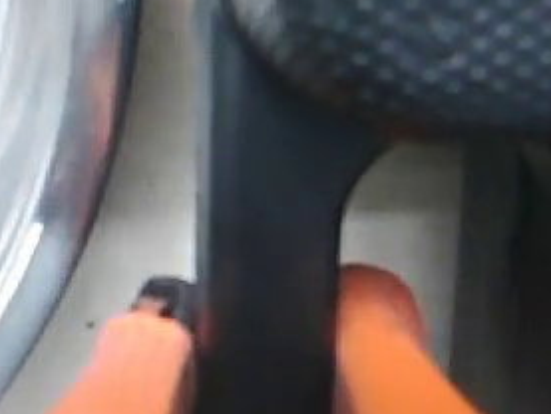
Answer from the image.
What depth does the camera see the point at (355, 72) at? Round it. 7 centimeters.
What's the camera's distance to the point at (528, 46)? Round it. 7 centimeters or so.
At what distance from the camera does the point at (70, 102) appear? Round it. 13 centimeters from the camera.
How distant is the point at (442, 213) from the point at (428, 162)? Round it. 1 centimeter
